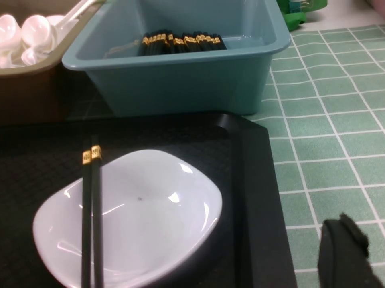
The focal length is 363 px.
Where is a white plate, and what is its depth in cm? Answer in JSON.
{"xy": [153, 208], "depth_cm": 30.9}
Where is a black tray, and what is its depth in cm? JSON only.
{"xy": [253, 180], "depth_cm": 29.2}
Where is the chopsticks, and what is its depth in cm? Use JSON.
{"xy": [97, 209], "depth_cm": 30.0}
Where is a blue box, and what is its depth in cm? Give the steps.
Pixel: (181, 84)
Opposite edges: (62, 58), (271, 58)
Span in the image = 271 - 62 = 209 px
True span ~ 21.1 cm
Distance from the camera = focal length * true span / span in the image = 363 * 21.1 / 209 = 36.6 cm
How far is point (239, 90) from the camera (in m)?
0.397
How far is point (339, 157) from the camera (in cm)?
35.9
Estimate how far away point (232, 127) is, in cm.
39.0
